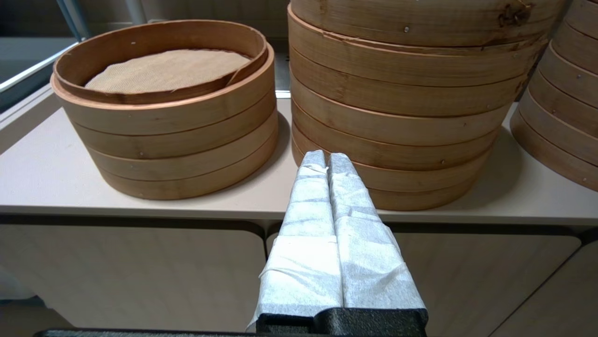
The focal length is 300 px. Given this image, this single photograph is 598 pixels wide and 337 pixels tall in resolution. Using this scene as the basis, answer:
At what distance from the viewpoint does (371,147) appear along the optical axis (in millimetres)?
326

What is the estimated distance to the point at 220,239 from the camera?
420 mm

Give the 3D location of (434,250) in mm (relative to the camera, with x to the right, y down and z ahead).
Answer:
(190, 108, 424)

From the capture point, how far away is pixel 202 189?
40.1 cm

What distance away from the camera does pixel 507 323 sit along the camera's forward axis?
1.821ft

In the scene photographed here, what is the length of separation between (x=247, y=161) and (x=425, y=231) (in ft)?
0.84

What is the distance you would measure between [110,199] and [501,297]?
620 mm

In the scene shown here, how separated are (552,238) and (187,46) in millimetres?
619

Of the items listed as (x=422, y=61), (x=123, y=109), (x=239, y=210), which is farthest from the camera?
(x=239, y=210)

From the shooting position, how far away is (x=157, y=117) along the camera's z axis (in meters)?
0.32

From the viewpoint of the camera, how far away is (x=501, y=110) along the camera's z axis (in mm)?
310

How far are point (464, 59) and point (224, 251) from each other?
0.37m

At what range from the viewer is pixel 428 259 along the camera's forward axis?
441mm

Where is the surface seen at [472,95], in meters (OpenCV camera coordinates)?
(0.157, -0.070, 0.274)

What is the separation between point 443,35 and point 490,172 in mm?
263

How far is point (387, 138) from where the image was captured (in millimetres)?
312

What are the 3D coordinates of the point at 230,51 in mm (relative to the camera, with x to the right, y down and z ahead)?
(-116, -204, 510)

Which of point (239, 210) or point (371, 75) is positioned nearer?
point (371, 75)

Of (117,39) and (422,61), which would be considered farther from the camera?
(117,39)

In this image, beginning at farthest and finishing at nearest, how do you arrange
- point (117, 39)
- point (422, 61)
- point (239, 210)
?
point (117, 39)
point (239, 210)
point (422, 61)

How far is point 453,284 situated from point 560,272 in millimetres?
142

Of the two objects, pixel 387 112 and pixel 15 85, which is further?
pixel 15 85

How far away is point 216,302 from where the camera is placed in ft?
1.79
